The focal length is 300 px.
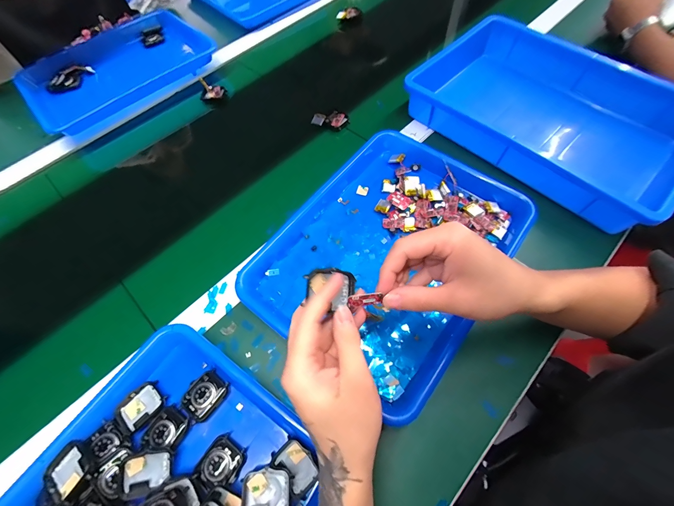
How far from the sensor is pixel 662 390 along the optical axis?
223mm

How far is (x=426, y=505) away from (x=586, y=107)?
0.620 m

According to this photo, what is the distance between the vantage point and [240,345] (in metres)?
0.345

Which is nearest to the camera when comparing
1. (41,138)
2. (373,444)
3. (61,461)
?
(373,444)

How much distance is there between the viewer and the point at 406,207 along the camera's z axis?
402 millimetres

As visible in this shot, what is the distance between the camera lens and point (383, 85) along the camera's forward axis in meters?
1.345

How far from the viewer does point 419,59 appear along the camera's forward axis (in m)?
1.310

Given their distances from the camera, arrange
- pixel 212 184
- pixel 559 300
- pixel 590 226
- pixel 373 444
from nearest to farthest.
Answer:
1. pixel 373 444
2. pixel 559 300
3. pixel 590 226
4. pixel 212 184

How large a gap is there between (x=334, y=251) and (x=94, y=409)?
306 mm

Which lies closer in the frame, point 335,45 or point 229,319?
point 229,319

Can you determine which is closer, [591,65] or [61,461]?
[61,461]

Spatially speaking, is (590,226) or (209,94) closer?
(590,226)

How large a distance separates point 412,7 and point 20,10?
3.790 feet

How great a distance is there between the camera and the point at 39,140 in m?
0.533

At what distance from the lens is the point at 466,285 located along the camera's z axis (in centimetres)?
22.5

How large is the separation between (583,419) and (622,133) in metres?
0.468

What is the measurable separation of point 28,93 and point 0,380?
74.9 cm

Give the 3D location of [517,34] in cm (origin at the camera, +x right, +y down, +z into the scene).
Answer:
(30.3, -36.6, 49.6)

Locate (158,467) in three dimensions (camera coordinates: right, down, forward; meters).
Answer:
(-0.173, 0.207, 0.286)

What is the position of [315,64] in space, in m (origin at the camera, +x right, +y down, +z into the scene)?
(-0.085, -0.744, 1.171)

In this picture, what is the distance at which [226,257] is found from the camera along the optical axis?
1.010m

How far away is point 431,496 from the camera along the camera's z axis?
0.911 feet

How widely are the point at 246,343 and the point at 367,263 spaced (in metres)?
0.176
